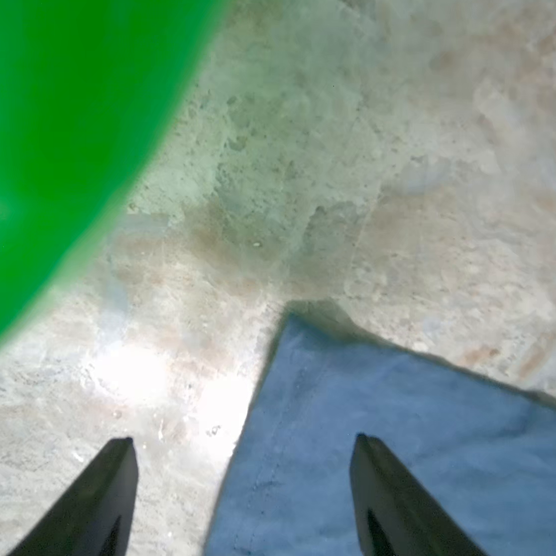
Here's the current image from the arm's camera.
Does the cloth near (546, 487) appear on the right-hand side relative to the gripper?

Yep.

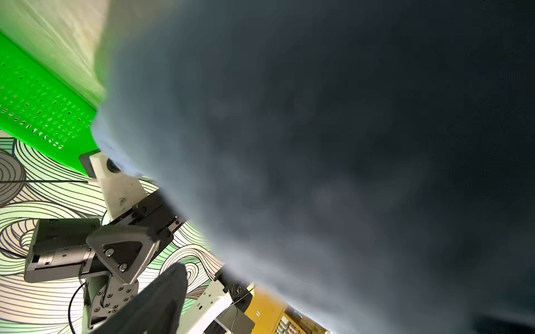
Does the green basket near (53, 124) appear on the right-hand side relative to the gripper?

Nope.

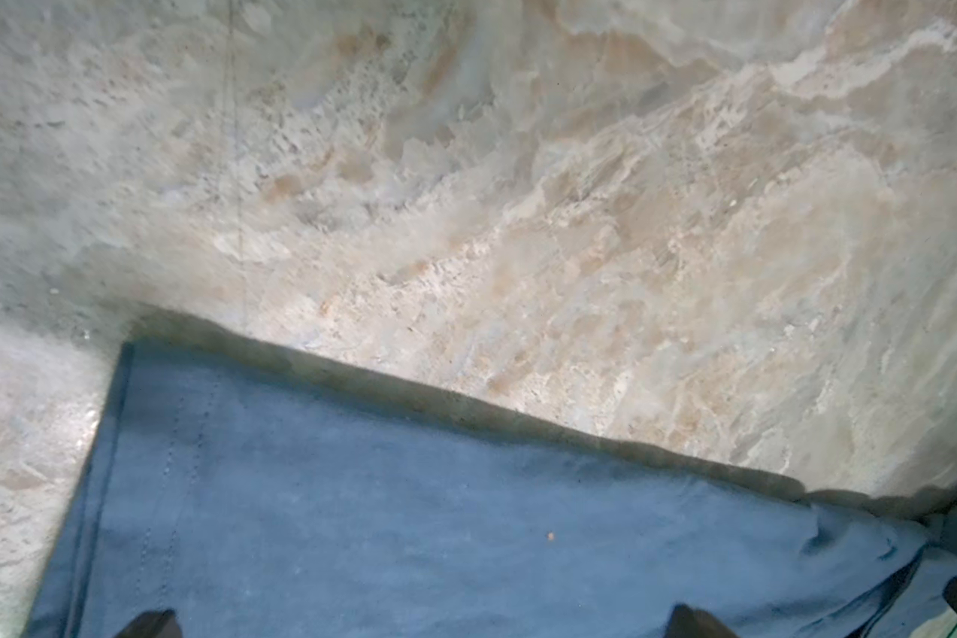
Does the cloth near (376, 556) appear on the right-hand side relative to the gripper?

Nope.

